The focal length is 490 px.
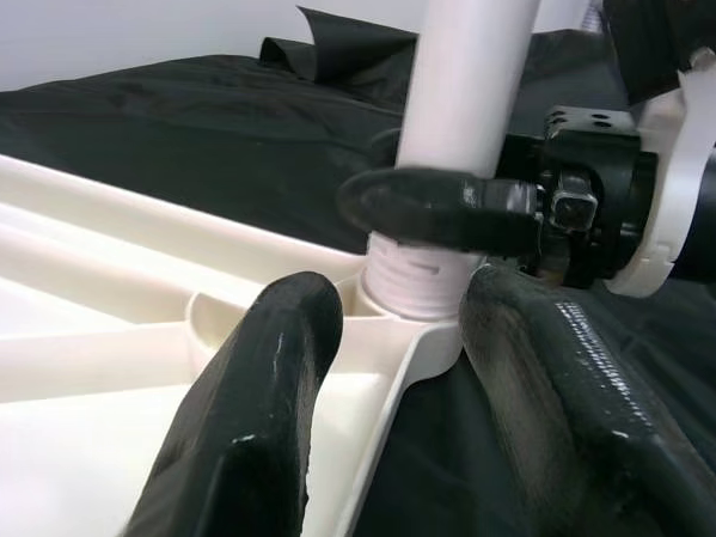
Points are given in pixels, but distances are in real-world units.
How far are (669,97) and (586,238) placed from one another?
0.150ft

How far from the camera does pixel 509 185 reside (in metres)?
0.15

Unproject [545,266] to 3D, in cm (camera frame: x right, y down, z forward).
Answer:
(6.3, -0.1, 16.2)

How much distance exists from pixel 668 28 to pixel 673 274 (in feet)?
0.25

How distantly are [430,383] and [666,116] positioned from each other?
0.464 ft

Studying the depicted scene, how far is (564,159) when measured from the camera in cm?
15.2

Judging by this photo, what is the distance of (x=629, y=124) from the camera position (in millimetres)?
156

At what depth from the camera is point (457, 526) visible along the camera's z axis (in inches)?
6.66

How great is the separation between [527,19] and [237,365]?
13.9cm

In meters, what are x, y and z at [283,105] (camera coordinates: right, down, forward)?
(-0.087, -0.190, 0.567)

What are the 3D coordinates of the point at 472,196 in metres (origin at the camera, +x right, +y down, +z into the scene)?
(0.036, -0.022, 0.151)

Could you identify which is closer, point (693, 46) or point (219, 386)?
point (219, 386)

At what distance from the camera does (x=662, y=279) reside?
6.06 inches

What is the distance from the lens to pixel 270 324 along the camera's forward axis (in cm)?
7.3

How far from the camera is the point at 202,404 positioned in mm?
62

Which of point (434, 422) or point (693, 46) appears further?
point (434, 422)

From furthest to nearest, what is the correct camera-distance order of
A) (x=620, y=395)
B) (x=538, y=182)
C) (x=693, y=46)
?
1. (x=538, y=182)
2. (x=693, y=46)
3. (x=620, y=395)

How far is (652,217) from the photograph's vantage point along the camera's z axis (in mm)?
146

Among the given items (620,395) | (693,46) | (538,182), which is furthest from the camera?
(538,182)

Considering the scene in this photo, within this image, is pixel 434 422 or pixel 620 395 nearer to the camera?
pixel 620 395

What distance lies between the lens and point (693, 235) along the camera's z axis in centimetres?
14.6

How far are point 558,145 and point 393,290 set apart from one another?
7.9 centimetres
